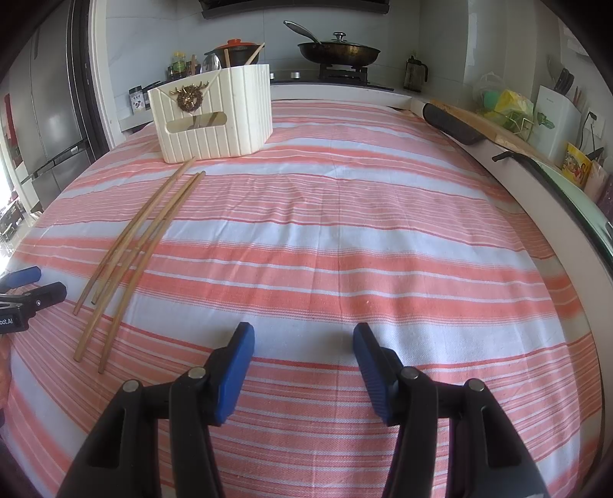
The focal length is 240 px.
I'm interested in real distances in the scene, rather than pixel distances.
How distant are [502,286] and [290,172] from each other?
0.772 feet

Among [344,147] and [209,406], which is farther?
[344,147]

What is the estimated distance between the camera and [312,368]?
111mm

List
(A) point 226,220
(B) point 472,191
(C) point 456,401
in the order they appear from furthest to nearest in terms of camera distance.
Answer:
(B) point 472,191
(A) point 226,220
(C) point 456,401

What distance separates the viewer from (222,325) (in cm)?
12.7

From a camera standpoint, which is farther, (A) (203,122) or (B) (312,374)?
(A) (203,122)

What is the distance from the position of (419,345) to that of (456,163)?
1.089 ft

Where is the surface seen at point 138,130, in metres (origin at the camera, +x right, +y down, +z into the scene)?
(-0.619, -0.508, 0.615)

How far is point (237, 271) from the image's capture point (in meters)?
0.15

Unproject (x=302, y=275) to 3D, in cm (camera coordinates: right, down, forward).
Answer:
(0.0, 0.7, 15.2)

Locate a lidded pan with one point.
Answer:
(339,52)

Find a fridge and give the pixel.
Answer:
(46, 126)

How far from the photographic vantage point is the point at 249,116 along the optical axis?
0.25 metres

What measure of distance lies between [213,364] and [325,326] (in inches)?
2.64

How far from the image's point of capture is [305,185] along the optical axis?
8.85 inches

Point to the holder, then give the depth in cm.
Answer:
(215, 114), 23.8 cm

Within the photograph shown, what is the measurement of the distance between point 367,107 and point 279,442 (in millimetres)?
710

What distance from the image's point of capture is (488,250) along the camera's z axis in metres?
0.17

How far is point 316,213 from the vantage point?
0.19 meters

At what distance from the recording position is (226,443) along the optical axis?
8.3 centimetres

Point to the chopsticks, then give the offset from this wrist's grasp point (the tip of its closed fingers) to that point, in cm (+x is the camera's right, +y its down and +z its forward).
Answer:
(141,245), offset (-14.2, -5.3, 4.2)
